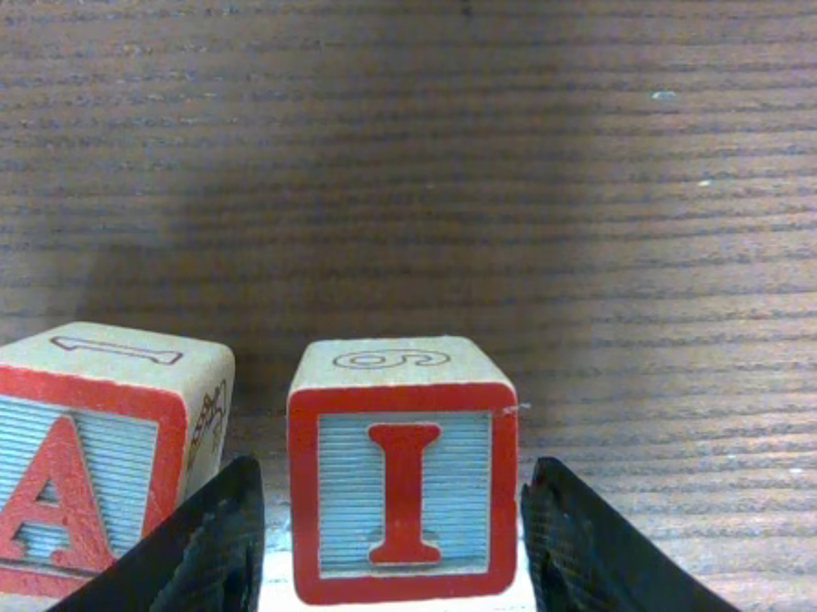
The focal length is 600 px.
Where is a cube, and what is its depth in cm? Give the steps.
Pixel: (399, 401)
Endpoints: (291, 473), (514, 466)
Size in the image = sqrt((514 - 291)**2 + (473 - 466)**2) = 223 px
Physical size ~ 2.9 cm
Depth = focal length * physical size / size in the image = 600 * 2.9 / 223 = 7.8 cm
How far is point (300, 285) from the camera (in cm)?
10.5
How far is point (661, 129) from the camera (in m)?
0.11
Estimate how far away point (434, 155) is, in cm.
10.4
